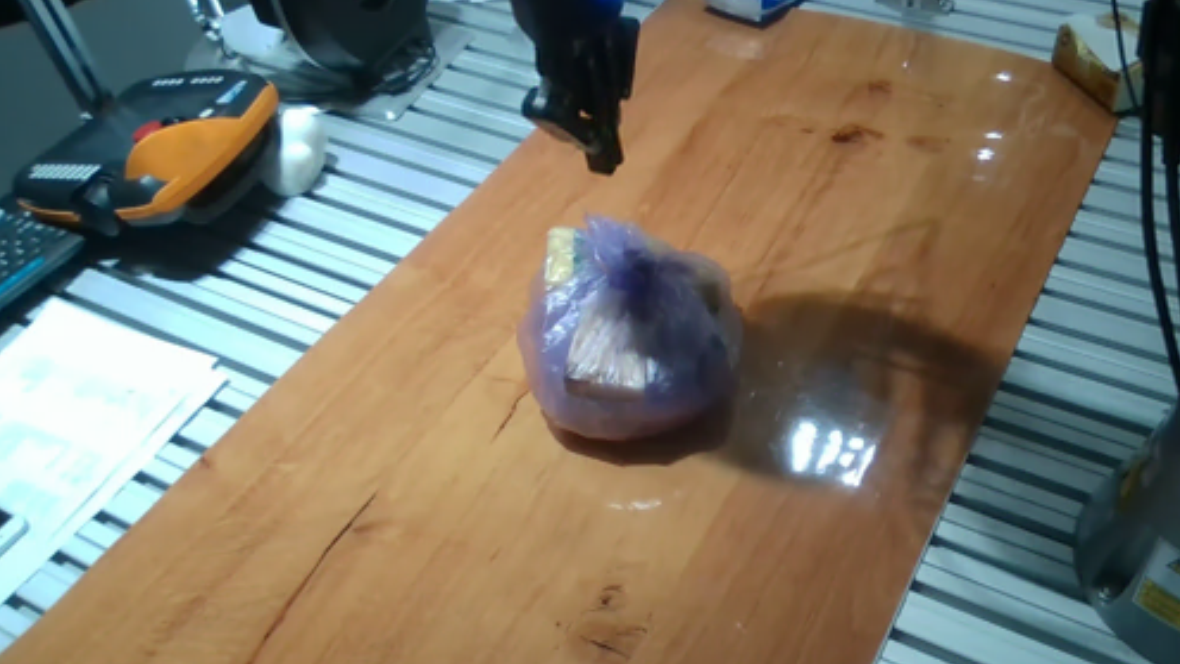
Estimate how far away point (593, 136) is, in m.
0.79
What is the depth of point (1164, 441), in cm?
71.1
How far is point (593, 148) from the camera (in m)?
0.81
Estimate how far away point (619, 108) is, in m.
0.81
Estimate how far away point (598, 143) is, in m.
0.81
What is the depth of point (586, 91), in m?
0.77
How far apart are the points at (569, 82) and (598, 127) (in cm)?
5.0
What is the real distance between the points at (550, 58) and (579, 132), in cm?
5.6
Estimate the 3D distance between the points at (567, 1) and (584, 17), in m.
0.02
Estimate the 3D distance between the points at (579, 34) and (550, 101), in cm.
4.8
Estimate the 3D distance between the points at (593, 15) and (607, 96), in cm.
9.2
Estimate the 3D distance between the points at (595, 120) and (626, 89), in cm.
4.6
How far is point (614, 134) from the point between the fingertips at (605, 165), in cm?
2.7
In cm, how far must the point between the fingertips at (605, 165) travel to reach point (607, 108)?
4.7
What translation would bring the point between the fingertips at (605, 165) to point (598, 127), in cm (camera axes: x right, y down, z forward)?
0.1, -1.8, -4.8
